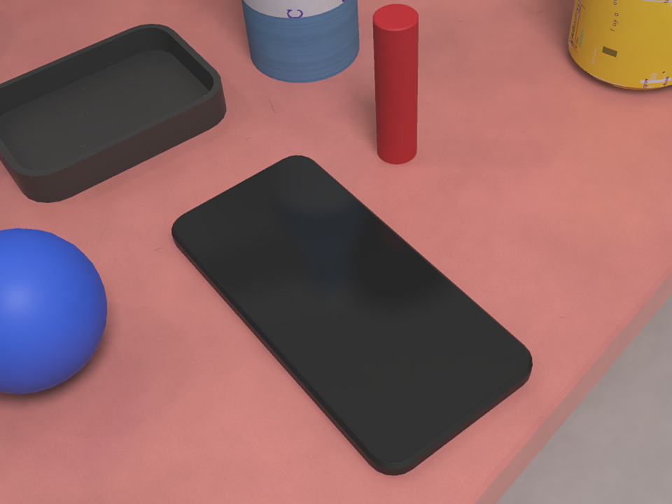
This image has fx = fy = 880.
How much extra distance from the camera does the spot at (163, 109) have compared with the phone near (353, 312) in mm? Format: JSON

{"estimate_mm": 98}

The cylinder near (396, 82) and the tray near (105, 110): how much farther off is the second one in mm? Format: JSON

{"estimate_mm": 72}

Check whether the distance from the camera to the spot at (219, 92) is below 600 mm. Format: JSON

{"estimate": true}

